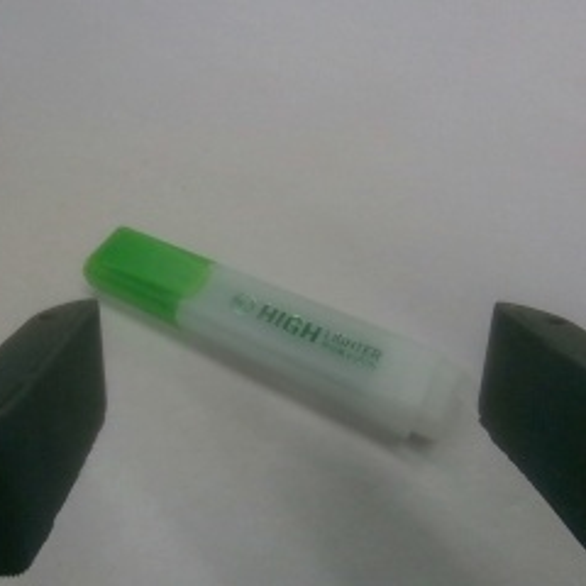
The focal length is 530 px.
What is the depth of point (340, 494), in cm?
13.5
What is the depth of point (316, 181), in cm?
20.3
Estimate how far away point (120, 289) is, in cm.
16.6
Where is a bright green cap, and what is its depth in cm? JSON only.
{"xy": [140, 269], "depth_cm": 16.6}
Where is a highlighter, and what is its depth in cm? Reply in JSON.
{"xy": [384, 379], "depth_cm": 13.8}
